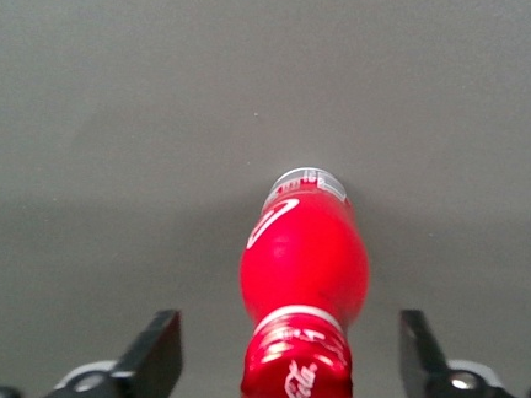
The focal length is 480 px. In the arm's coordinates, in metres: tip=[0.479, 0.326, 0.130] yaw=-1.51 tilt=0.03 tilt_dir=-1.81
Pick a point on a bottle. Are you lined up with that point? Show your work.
Bottle: at (304, 264)
Spot straight below the gripper: (284, 326)
Error right in the image ≈ 0.007 m
Error up in the image ≈ 0.017 m
Image right, in the arm's axes = (cos(yaw), sin(yaw)) = (cos(-1.51), sin(-1.51)) = (0.061, -0.998)
Image up, in the arm's axes = (-sin(yaw), cos(yaw)) = (0.998, 0.061)
Move = error right × image right + error up × image up = 0.007 × (0.061, -0.998) + 0.017 × (0.998, 0.061) = (0.017, -0.006) m
Target = tip + move = (0.479, 0.326) + (0.017, -0.006) = (0.496, 0.320) m
Distance to move = √(0.017² + (-0.006)²) = 0.018 m
Lined up (within 0.02 m)? 0.018 < 0.02, so yes
